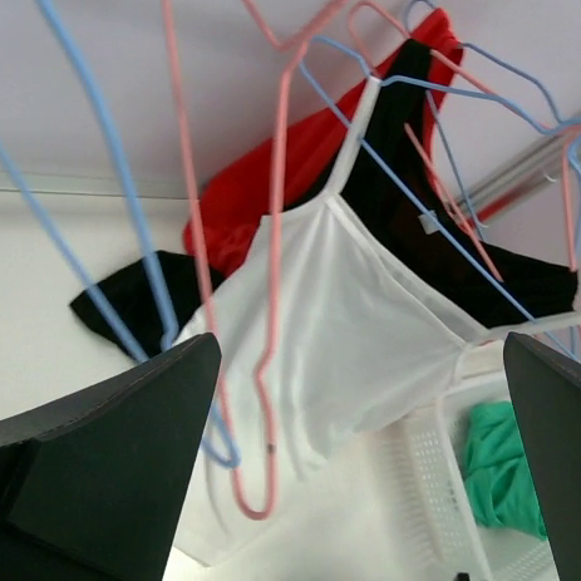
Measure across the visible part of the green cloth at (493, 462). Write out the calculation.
Physical span ≈ 17.2 cm
Endpoints: (478, 406), (510, 526)
Apparent span = √((510 − 478)² + (526 − 406)²) = 124 px
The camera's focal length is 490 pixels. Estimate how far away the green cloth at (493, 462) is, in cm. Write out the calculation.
Depth = focal length × physical span / apparent span = 490 × 17.2 / 124 = 68.0 cm
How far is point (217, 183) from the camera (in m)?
0.647
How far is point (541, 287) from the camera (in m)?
0.439
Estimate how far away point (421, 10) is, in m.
0.501
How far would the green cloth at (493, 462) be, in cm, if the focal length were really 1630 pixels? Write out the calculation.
Depth = focal length × physical span / apparent span = 1630 × 17.2 / 124 = 226.1 cm
